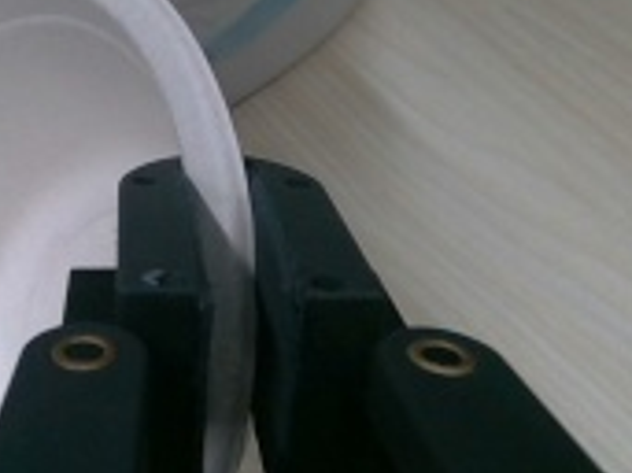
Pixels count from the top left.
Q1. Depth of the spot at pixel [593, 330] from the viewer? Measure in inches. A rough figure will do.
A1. ~13 inches

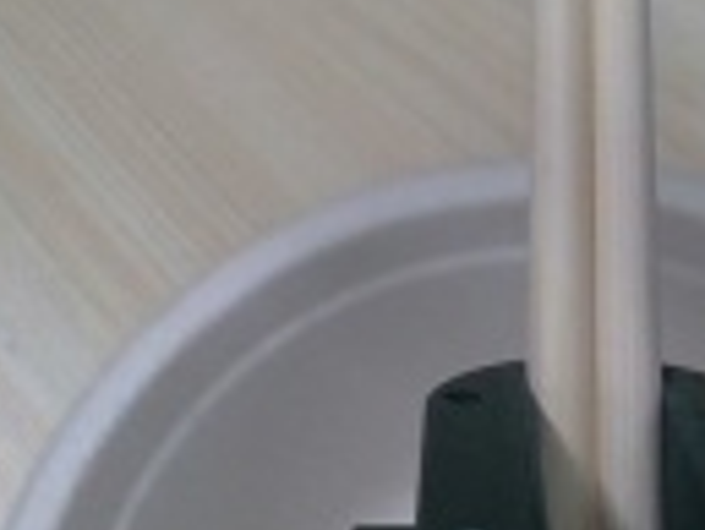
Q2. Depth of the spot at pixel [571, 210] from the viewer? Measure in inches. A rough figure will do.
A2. ~4 inches

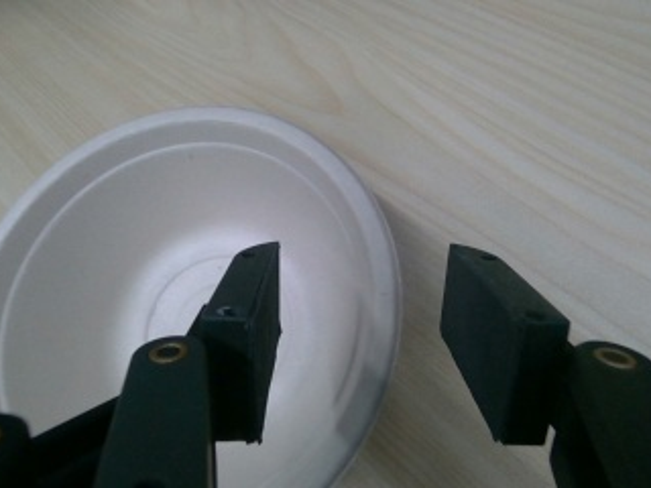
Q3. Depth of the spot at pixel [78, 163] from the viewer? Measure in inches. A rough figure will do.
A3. ~6 inches

